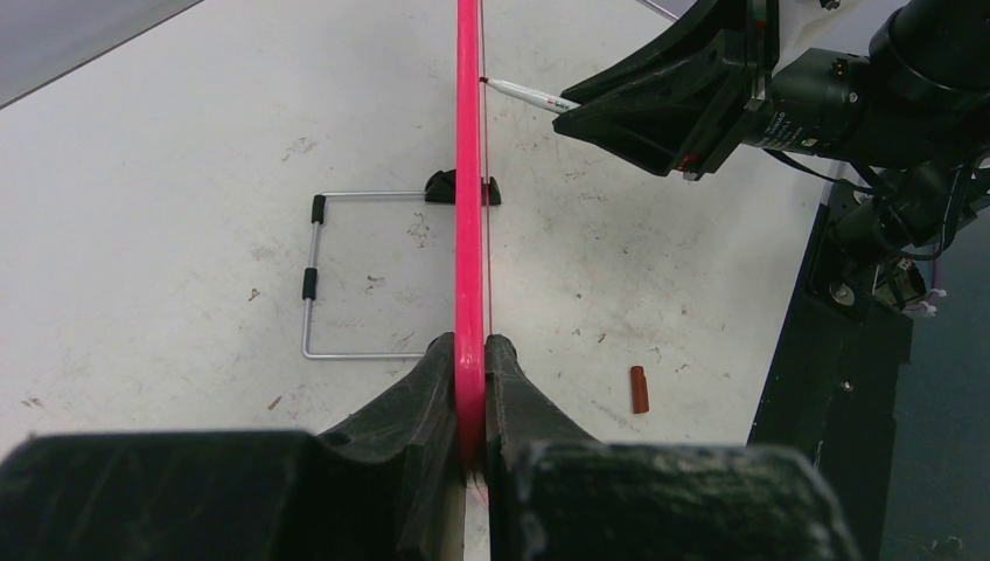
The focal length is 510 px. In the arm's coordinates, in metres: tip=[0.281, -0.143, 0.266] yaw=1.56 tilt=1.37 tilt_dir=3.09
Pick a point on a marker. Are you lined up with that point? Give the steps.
Marker: pixel (541, 99)
Where the gripper would land if it went straight down: (409, 467)
Offset right in the image ≈ 0.053 m
Offset up in the image ≈ 0.200 m
Image right, in the arm's axes = (cos(yaw), sin(yaw)) = (cos(1.56), sin(1.56)) = (0.011, 1.000)
Image up, in the arm's axes = (-sin(yaw), cos(yaw)) = (-1.000, 0.011)
Move = offset right * image right + offset up * image up = 0.053 * (0.011, 1.000) + 0.200 * (-1.000, 0.011) = (-0.199, 0.055) m
New position = tip + move = (0.281, -0.143) + (-0.199, 0.055) = (0.082, -0.088) m
Length of the move = sqrt((-0.199)^2 + 0.055^2) = 0.206 m
Lined up (within 0.02 m)? 0.206 >= 0.02, so no
